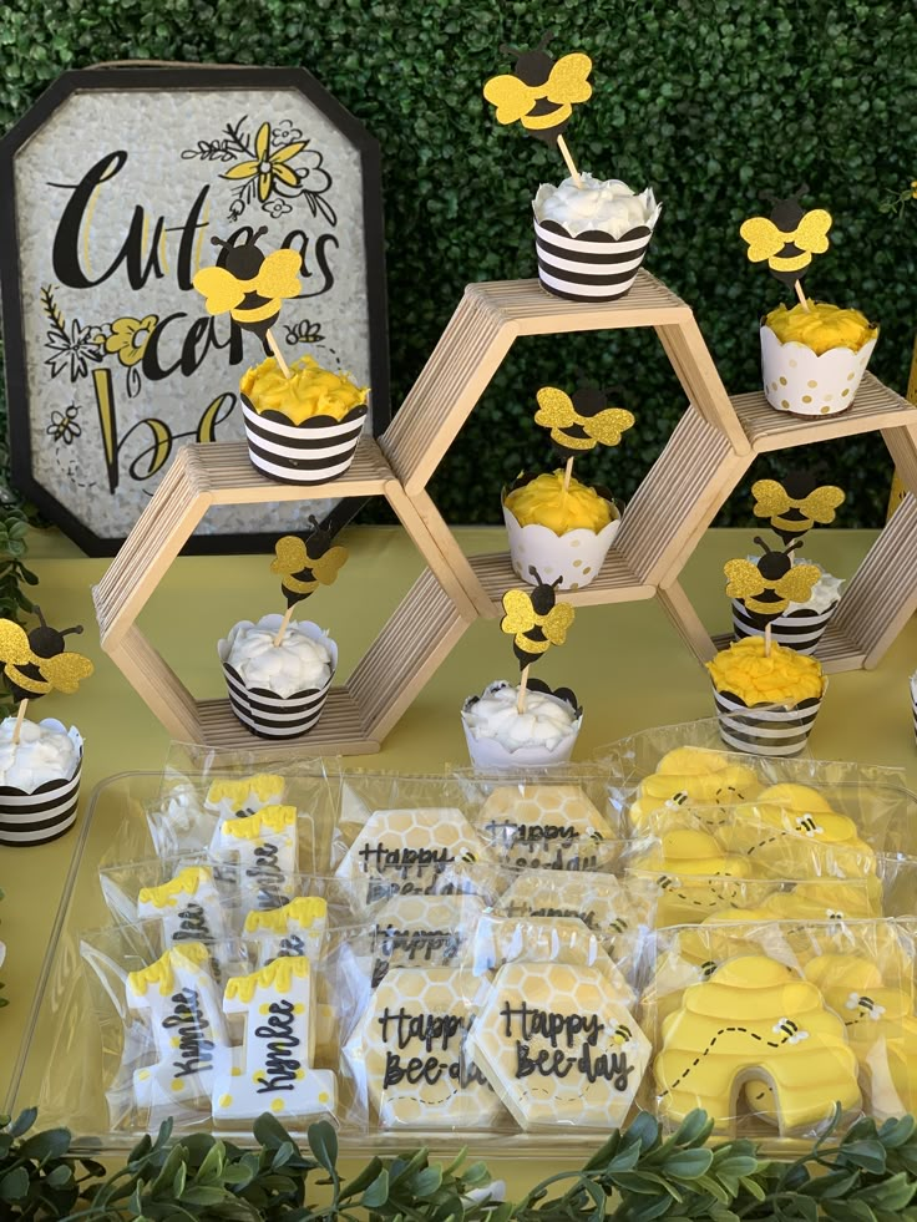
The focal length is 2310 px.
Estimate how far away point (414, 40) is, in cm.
150.6
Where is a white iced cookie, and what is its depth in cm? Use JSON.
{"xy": [560, 1046], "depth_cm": 110.3}
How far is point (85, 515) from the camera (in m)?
1.596
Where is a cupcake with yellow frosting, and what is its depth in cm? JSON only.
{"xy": [560, 498], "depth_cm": 136.0}
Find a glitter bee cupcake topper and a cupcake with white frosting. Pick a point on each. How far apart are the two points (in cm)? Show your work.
Glitter bee cupcake topper: pixel (542, 94), depth ≈ 128.4 cm
Cupcake with white frosting: pixel (592, 237), depth ≈ 127.0 cm
Offset across the image ≈ 8.6 cm
Depth offset = 128.4 - 127.0 = 1.4 cm
Distance = √(offset across the image² + depth offset²) = √(8.6² + 1.4²) = 8.7 cm
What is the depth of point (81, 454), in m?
1.577
